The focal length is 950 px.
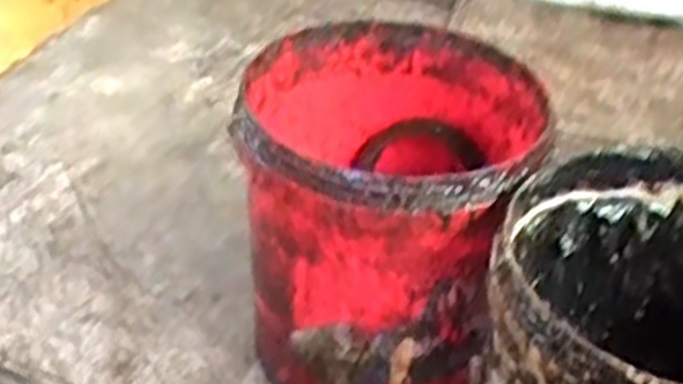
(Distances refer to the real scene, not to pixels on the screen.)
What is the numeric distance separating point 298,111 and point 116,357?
1.101 feet

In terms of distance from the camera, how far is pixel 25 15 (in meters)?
1.696

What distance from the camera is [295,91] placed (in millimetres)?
1066

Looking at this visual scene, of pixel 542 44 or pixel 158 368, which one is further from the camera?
pixel 542 44

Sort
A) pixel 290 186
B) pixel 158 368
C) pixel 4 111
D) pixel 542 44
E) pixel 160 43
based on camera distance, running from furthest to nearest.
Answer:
1. pixel 542 44
2. pixel 160 43
3. pixel 4 111
4. pixel 158 368
5. pixel 290 186

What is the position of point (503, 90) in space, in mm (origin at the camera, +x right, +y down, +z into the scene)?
(181, -114, 1065)

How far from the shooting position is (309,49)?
1.054m

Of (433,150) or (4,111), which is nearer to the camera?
(433,150)

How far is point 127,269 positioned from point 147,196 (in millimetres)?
155

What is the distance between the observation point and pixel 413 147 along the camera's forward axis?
1.138m

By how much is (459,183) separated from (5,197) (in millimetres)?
707

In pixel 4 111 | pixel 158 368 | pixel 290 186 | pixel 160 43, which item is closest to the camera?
pixel 290 186

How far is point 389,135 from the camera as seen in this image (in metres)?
1.149

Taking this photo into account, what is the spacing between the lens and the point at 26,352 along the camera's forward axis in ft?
3.469

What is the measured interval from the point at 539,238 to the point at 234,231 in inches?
17.33

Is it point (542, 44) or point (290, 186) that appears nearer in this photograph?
point (290, 186)

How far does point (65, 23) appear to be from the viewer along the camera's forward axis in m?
1.652

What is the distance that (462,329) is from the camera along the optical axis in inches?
38.62

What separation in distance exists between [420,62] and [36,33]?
32.82 inches

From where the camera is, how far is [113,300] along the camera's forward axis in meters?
1.122

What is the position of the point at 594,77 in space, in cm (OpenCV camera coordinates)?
(46.7, -21.2, 174.9)

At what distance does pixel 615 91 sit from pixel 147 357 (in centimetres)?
101.9

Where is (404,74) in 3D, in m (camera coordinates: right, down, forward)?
(0.073, -0.138, 1.116)
